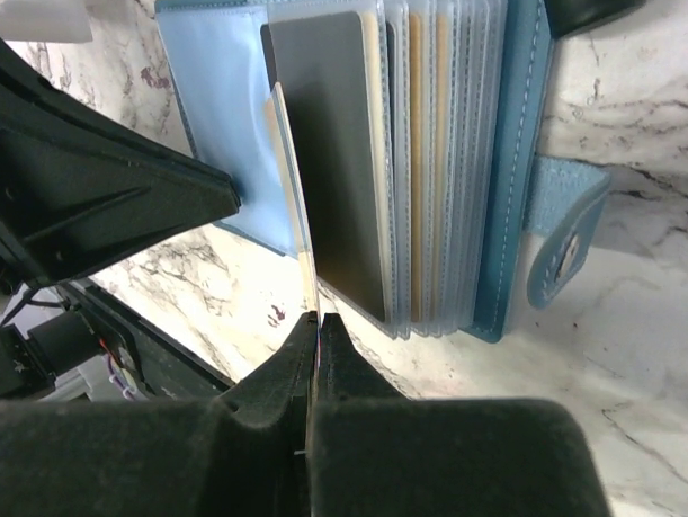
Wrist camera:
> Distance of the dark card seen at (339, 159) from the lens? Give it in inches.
about 4.8in
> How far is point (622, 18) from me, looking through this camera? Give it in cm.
about 9.0cm
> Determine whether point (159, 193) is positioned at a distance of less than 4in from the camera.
no
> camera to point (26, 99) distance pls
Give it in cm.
about 15.7cm
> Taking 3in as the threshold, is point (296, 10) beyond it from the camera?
yes
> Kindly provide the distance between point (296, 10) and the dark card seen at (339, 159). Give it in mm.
about 41mm
